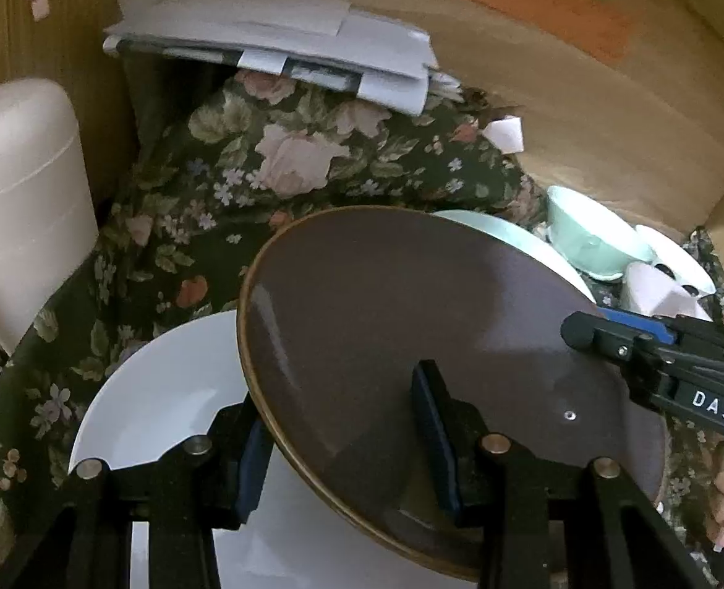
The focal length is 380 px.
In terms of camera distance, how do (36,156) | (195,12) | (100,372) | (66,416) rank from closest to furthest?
(36,156)
(66,416)
(100,372)
(195,12)

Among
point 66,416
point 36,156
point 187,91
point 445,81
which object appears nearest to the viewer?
point 36,156

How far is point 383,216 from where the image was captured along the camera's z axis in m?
0.187

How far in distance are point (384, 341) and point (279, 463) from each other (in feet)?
0.262

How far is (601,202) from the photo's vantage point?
0.430 m

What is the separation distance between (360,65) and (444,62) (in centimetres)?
19.1

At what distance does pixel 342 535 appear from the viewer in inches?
5.62

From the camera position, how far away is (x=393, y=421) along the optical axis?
116 mm

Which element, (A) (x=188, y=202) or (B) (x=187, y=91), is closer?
(A) (x=188, y=202)

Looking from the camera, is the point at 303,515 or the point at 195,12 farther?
the point at 195,12

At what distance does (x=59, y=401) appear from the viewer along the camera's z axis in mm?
125

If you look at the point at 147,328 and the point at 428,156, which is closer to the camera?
the point at 147,328

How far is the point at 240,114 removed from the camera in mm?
210

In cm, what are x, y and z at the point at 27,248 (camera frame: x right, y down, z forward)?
(-12.9, -1.6, 10.3)

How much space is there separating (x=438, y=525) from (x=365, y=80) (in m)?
0.212

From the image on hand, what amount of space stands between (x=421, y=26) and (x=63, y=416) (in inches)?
16.08

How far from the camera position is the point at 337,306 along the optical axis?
14.2 centimetres

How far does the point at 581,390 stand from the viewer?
15.6 centimetres

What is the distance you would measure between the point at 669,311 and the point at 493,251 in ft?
0.854

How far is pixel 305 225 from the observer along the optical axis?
0.162m

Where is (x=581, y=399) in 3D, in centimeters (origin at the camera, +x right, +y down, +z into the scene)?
(10.3, 5.0, 15.1)

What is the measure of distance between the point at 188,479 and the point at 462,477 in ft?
0.188

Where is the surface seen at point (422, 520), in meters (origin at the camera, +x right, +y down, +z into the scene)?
(0.016, 0.060, 0.087)
